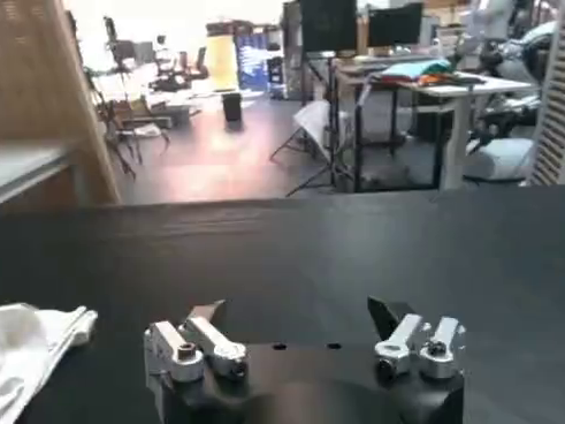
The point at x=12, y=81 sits 1271 mm from the camera.
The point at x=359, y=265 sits 429 mm from the camera.
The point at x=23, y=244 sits 552 mm from the camera.
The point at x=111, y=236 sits 550 mm from the camera.
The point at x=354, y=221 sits 528 mm from the camera.
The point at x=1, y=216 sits 668 mm from the camera.
